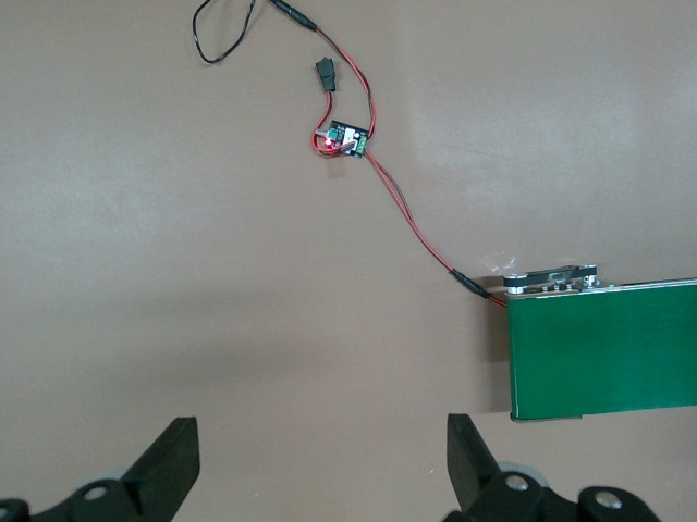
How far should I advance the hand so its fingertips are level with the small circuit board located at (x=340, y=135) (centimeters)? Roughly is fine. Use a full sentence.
Projected onto the approach axis, the distance from the fingertips to the small circuit board located at (x=340, y=135) comes to 38 cm.

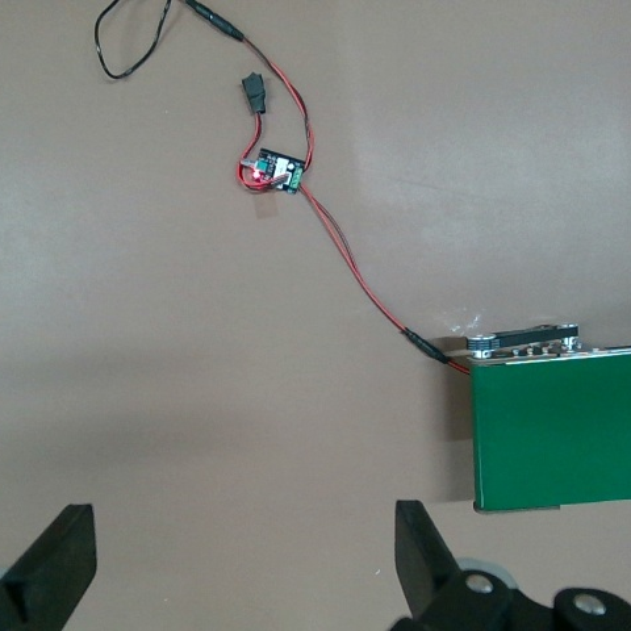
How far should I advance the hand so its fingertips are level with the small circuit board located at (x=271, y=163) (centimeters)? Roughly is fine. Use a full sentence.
Projected onto the approach axis, the distance from the fingertips to the small circuit board located at (x=271, y=163) comes to 38 cm.

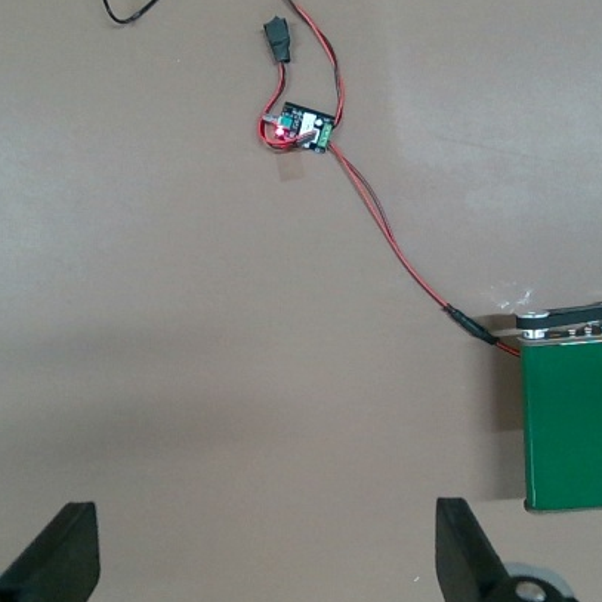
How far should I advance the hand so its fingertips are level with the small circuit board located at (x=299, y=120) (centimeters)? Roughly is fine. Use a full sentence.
Projected onto the approach axis, the distance from the fingertips to the small circuit board located at (x=299, y=120) comes to 38 cm.

